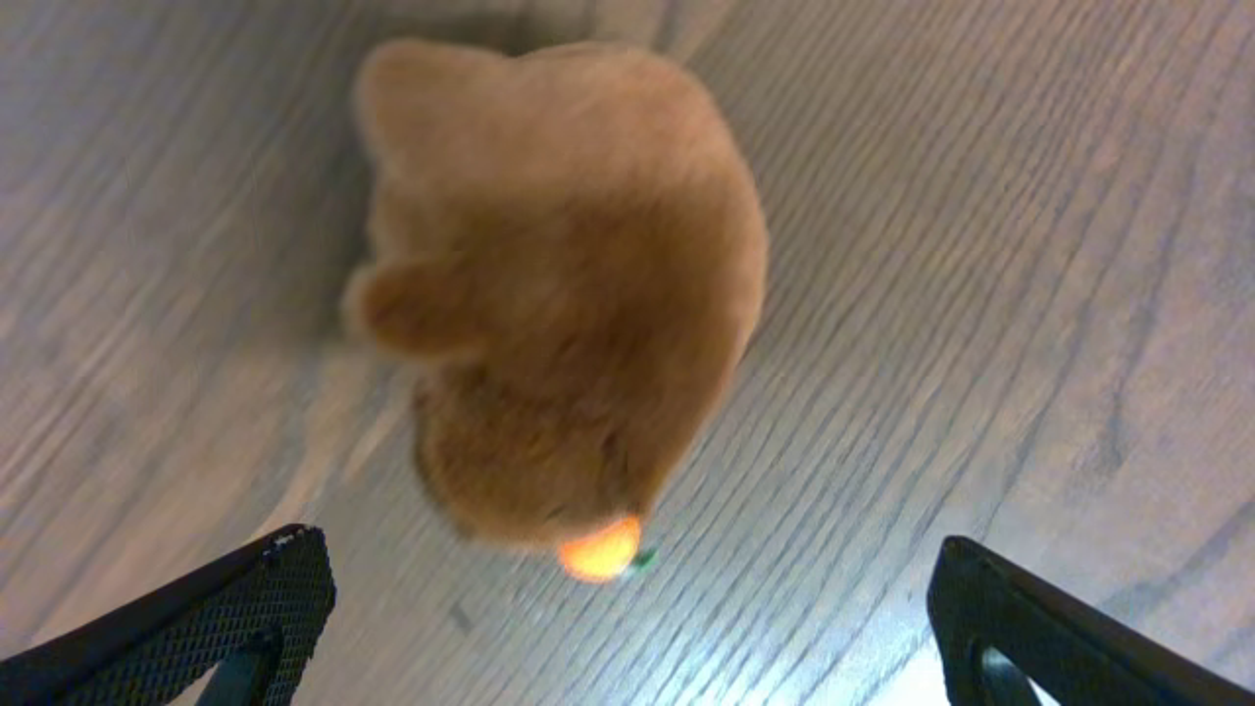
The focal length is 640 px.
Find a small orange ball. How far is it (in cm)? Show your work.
Location: (595, 557)
Edges: (566, 570), (640, 539)
Size in pixels = √((640 - 566)² + (570 - 539)²) = 80 px
True size ≈ 2.1 cm
Depth = focal length × true size / size in pixels = 640 × 2.1 / 80 = 16.8 cm
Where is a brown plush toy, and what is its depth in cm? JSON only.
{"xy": [559, 283], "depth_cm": 12.2}
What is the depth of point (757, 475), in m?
0.19
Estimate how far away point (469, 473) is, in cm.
13.4
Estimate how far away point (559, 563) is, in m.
0.19
